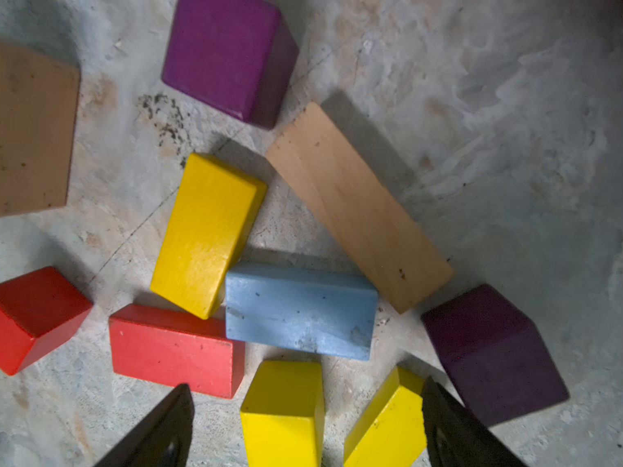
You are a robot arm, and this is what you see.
Input: Scanning the image from right to left, is the purple cube @ (491, 351) passed before the speckled light-blue bar?
Output: yes
Input: Which sits closer to the frame's right border: the purple cube @ (491, 351) or the speckled light-blue bar?
Output: the purple cube
